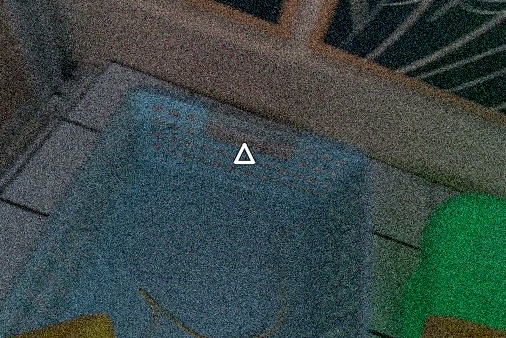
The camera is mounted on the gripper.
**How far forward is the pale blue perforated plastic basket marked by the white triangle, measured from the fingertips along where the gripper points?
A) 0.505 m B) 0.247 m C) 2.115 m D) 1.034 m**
B) 0.247 m

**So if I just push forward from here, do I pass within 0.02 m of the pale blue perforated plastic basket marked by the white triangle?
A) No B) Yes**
A) No

